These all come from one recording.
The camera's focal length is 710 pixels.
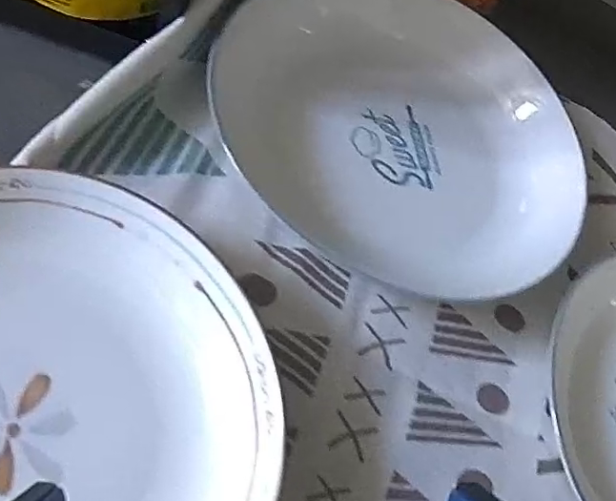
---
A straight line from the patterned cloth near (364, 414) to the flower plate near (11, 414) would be 14 centimeters long.
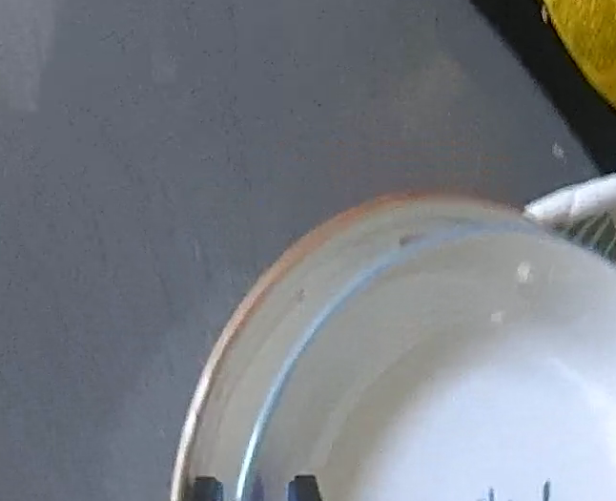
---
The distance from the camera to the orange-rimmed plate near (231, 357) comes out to 16 centimeters.
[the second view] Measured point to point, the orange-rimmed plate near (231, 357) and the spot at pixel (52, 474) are 6 centimeters apart.
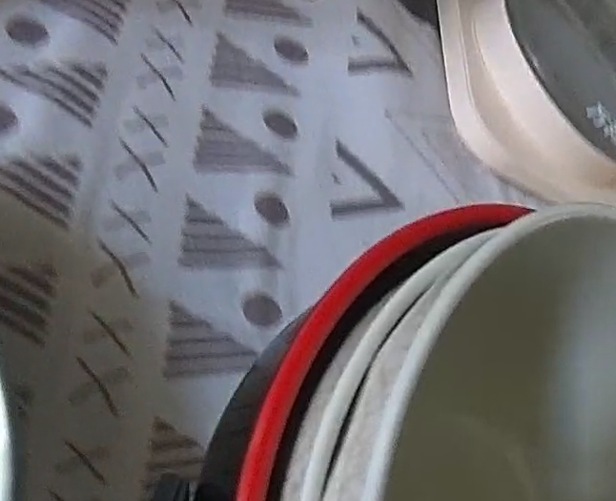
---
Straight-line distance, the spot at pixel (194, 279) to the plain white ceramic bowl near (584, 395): 15 centimeters.
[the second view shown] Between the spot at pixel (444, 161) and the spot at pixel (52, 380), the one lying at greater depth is the spot at pixel (444, 161).
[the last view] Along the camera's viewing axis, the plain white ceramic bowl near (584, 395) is 18 centimeters out.
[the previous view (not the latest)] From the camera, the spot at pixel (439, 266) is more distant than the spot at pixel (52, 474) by 3 centimeters.
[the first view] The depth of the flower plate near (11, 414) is 25 centimeters.
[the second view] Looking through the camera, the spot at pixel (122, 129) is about 22 centimeters away.
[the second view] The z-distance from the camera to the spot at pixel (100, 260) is 20 centimeters.
